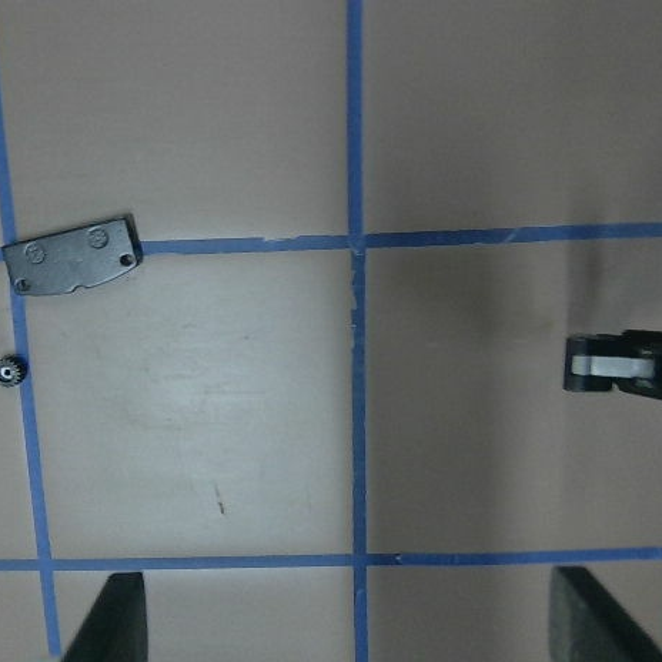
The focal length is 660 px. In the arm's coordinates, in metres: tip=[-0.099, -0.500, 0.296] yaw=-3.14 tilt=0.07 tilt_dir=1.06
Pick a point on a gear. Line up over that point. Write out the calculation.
Gear: pixel (10, 370)
Going straight down, the gripper lands at: (326, 351)
Gap right in the image ≈ -0.224 m
Gap up in the image ≈ -0.009 m
Image right, in the arm's axes = (cos(yaw), sin(yaw)) = (cos(-3.14), sin(-3.14)) = (-1.000, -0.002)
Image up, in the arm's axes = (-sin(yaw), cos(yaw)) = (0.002, -1.000)
Move = gap right × image right + gap up × image up = -0.224 × (-1.000, -0.002) + (-0.009) × (0.002, -1.000) = (0.224, 0.009) m
New position = tip + move = (-0.099, -0.500) + (0.224, 0.009) = (0.125, -0.491) m
Distance to move = √(0.224² + 0.009²) = 0.224 m
Lined up to begin with (within 0.02 m)? 0.224 ≥ 0.02, so no
